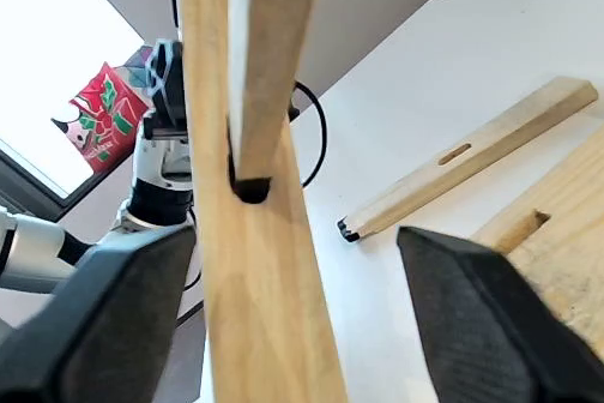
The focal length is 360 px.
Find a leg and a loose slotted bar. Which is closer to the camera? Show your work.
Leg: at (405, 200), depth ≈ 35.1 cm
Loose slotted bar: at (472, 157), depth ≈ 31.8 cm
Compare the depths: 31.8 < 35.1
Answer: loose slotted bar
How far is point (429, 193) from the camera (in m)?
0.340
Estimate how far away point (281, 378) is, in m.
0.091
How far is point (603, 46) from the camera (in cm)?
33.9
